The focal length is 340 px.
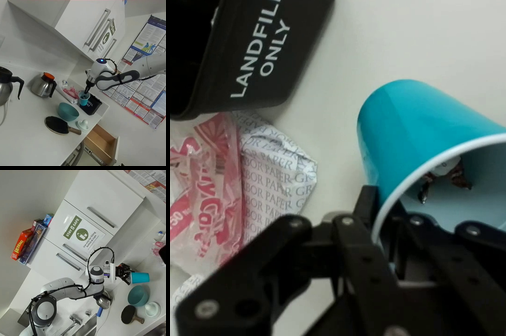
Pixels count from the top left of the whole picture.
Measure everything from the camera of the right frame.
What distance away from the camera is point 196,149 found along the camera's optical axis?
0.385m

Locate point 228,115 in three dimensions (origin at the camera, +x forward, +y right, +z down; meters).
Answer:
(0.399, -0.131, -0.063)

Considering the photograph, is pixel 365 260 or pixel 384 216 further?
pixel 384 216

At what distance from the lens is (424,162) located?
134mm

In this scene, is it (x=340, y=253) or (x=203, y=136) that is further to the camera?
(x=203, y=136)

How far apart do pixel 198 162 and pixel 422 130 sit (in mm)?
321

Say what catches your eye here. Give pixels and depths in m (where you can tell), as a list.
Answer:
- red-printed plastic bag (199, 200): 0.429 m
- black bin (260, 56): 0.341 m
- wrapped candy (446, 170)

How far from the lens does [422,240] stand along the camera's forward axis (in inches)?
4.51

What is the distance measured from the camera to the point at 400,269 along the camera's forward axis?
133mm

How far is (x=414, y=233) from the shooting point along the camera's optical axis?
0.392 ft

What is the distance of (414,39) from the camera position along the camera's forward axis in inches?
14.00

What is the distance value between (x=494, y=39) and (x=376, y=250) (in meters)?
0.290

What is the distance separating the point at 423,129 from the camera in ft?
0.499

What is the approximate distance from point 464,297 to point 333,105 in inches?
13.88

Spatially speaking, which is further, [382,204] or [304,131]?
[304,131]

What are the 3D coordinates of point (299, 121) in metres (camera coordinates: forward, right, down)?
(0.447, -0.051, -0.061)

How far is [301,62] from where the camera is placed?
1.330 feet

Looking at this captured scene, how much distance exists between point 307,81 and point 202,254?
0.276 metres
